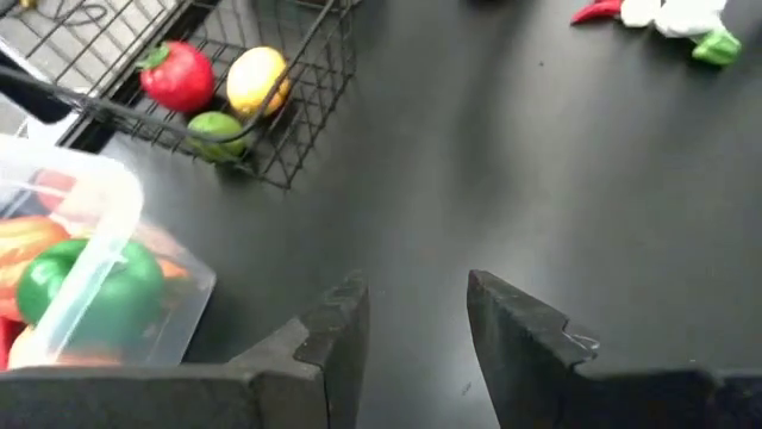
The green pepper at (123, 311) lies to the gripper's left.
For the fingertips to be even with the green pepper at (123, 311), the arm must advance 112 mm.
